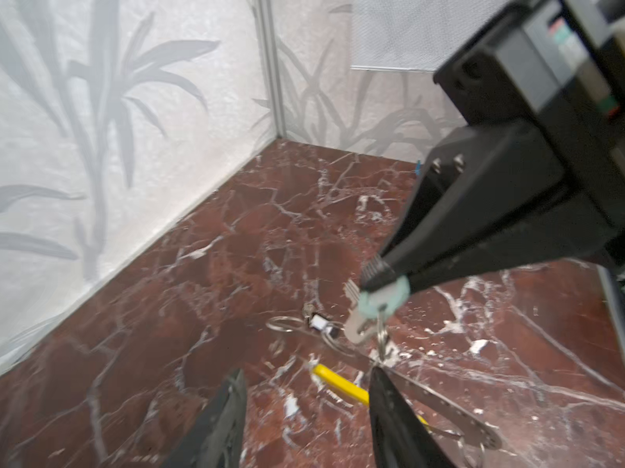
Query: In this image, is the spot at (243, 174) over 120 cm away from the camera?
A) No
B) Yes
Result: A
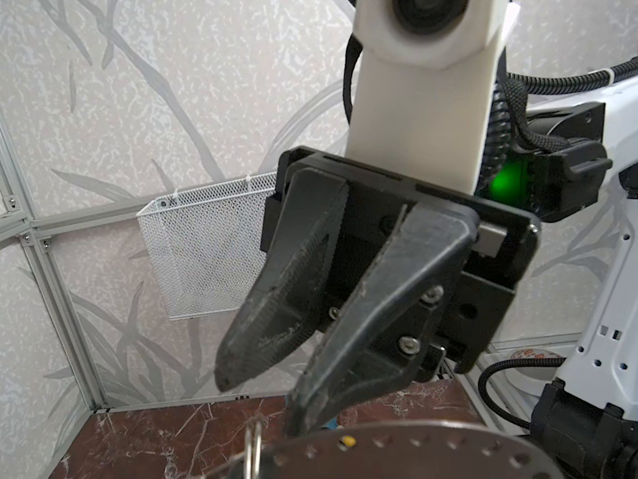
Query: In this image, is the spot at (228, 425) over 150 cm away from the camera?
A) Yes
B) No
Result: B
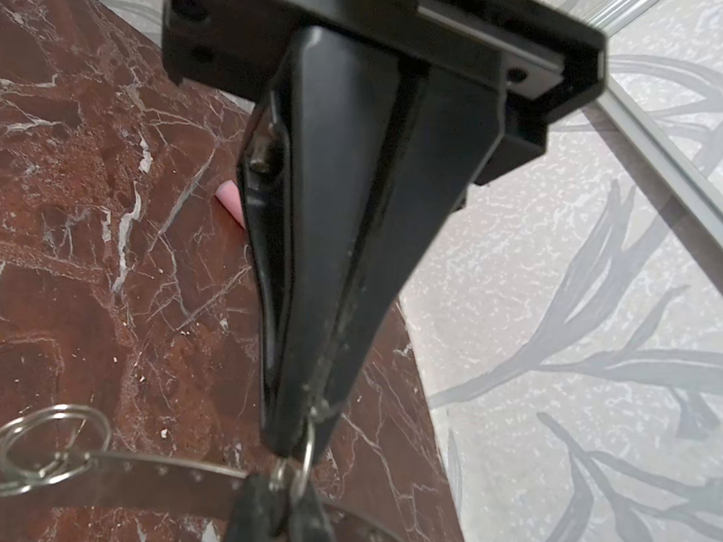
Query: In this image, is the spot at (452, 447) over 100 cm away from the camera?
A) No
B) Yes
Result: A
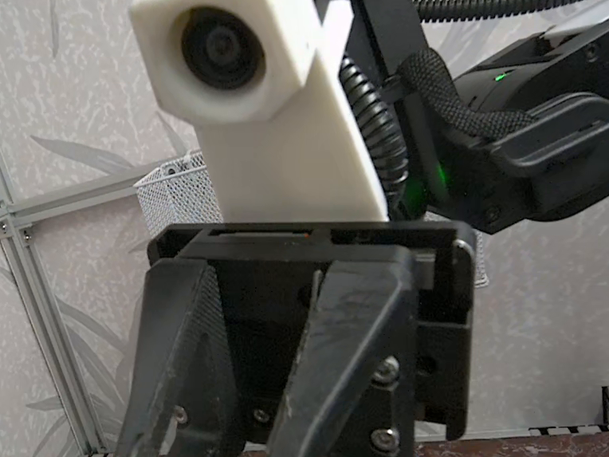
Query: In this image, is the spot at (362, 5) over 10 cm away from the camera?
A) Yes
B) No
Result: A
